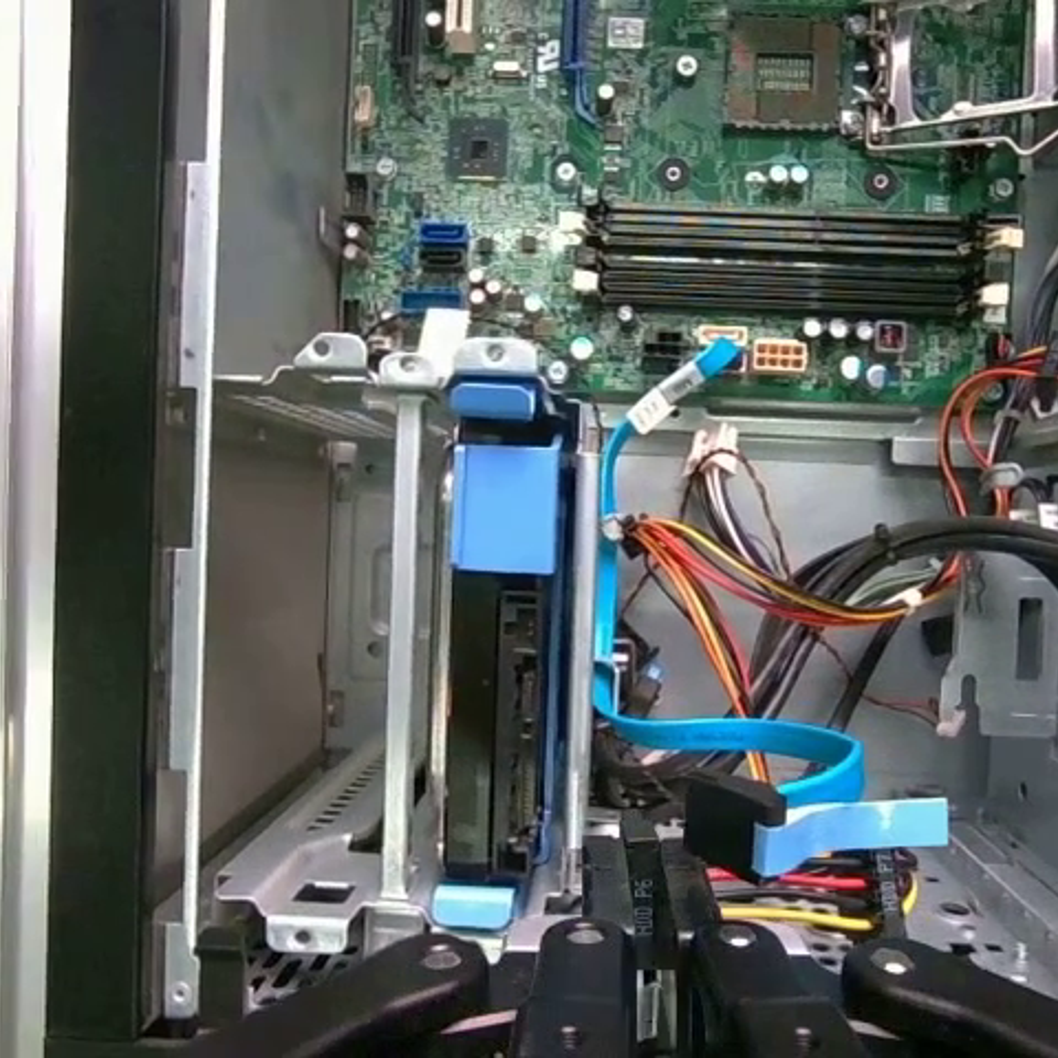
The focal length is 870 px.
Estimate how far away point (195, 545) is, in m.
0.174
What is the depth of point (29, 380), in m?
0.346
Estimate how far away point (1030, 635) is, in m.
0.278
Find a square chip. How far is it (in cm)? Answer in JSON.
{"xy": [785, 60], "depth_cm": 31.7}
